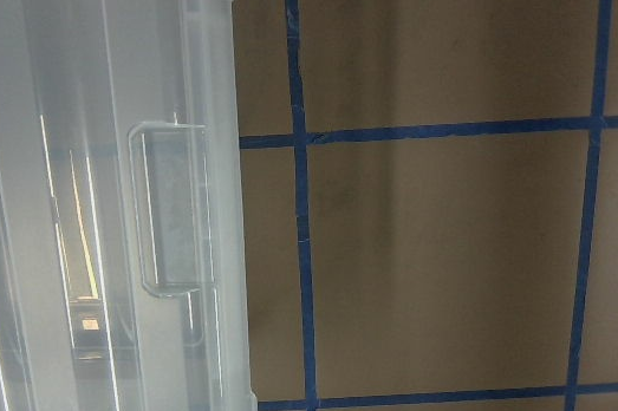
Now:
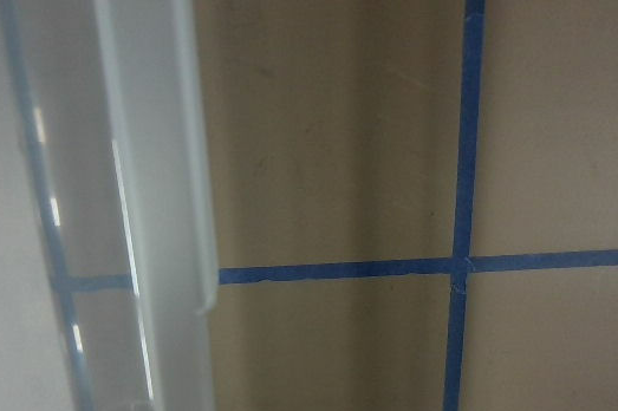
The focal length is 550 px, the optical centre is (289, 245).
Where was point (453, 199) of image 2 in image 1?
[592, 69]
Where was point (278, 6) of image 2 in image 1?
out of view
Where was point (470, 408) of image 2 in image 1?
[601, 244]
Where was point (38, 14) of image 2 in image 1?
out of view
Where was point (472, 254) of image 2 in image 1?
[605, 114]
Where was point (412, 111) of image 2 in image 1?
[565, 3]
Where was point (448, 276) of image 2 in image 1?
[587, 132]
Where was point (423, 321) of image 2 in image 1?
[567, 169]
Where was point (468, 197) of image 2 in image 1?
[603, 68]
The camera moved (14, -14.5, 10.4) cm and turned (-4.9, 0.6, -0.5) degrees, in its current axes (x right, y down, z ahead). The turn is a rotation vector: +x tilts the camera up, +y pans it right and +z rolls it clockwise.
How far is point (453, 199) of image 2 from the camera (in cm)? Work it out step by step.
In image 1: (592, 69)
Lens distortion: small
With the camera's turn undone = (592, 69) rotated by (4.9, -0.6, 0.5) degrees = (596, 20)
Parallax in y = 20 - 199 = -179 px
Pixels from centre = 20 - 245 = -225 px
Depth = (focal length × move down - pixels from centre × move ahead) / parallax = (550 × (-14.5) - (-225) × 10.4) / (-179) = (-7975 - (-2340)) / (-179) = -5635 / (-179) = 31.5 cm
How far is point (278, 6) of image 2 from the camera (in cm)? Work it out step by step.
In image 1: out of view, so can't triangulate
Estimated depth ≈ 27.6 cm
